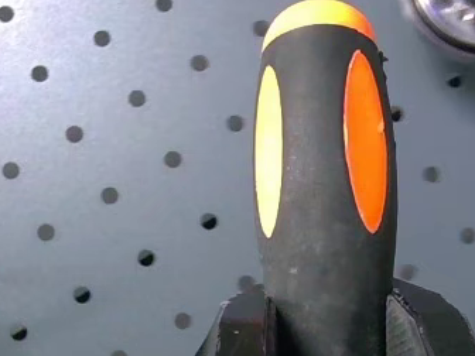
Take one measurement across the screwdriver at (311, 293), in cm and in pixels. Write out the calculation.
True size ≈ 2.0 cm
Opposite edges: (267, 295), (390, 291)
Size in the image = √((390 − 267)² + (295 − 291)²) = 123 px
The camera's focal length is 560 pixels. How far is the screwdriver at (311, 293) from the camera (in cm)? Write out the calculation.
Distance = focal length × true size / size in the image = 560 × 2.0 / 123 = 9.1 cm
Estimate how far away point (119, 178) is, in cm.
22.5
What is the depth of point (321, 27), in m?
0.093
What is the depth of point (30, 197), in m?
0.223
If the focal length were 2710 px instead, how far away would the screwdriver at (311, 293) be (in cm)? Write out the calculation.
Distance = focal length × true size / size in the image = 2710 × 2.0 / 123 = 44.1 cm
